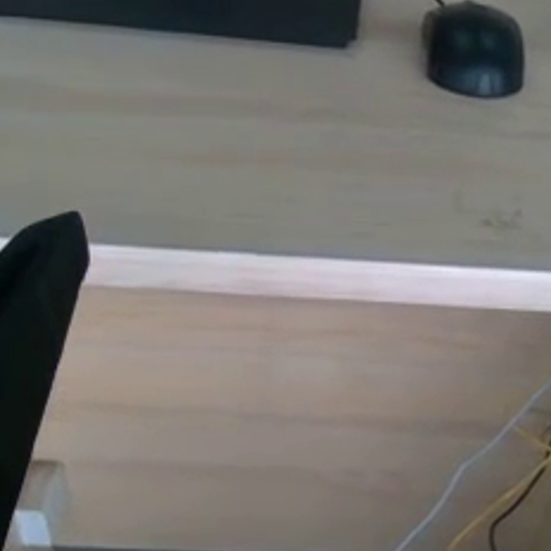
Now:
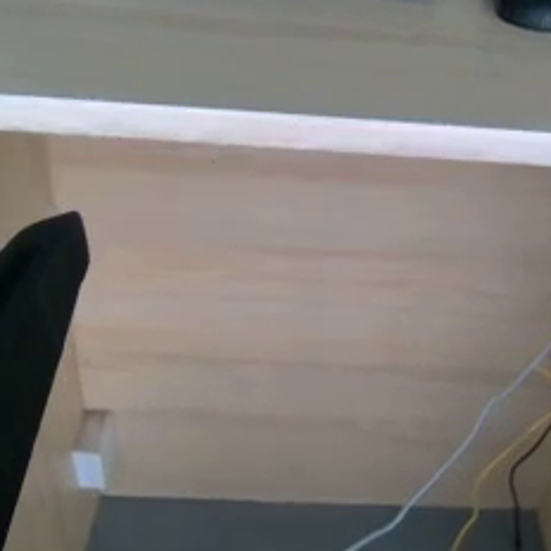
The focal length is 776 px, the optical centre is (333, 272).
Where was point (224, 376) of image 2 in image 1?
[177, 427]
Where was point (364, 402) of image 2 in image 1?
[330, 454]
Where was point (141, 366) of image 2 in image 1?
[87, 417]
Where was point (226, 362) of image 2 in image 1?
[179, 413]
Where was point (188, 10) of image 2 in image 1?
[37, 76]
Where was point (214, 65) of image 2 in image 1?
[37, 161]
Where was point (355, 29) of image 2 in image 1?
[241, 100]
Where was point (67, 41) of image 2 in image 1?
out of view
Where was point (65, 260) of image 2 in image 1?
on the gripper
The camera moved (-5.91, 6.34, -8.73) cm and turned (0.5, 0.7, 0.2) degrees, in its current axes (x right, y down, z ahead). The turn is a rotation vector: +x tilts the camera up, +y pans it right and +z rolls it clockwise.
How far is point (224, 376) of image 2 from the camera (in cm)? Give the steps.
Match in image 1: (177, 427)
Lens distortion: small
Corrected for the turn = (177, 427) rotated by (-0.5, -0.7, -0.2) degrees = (167, 435)
Parallax in y = 435 - 376 = 59 px
Pixels from centre = 435 - 272 = 163 px
Depth = (focal length * move down - pixels from centre * move ahead) / parallax = (776 * 6.34 - 163 * (-8.73)) / 59 = (4919.84 - (-1422.99)) / 59 = 6342.83 / 59 = 107.5 cm
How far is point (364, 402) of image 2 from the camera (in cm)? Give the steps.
Match in image 1: (330, 454)
Lens distortion: small
Corrected for the turn = (330, 454) rotated by (-0.5, -0.7, -0.2) degrees = (321, 461)
Parallax in y = 461 - 402 = 59 px
Pixels from centre = 461 - 272 = 189 px
Depth = (focal length * move down - pixels from centre * move ahead) / parallax = (776 * 6.34 - 189 * (-8.73)) / 59 = (4919.84 - (-1649.97)) / 59 = 6569.81 / 59 = 111.4 cm
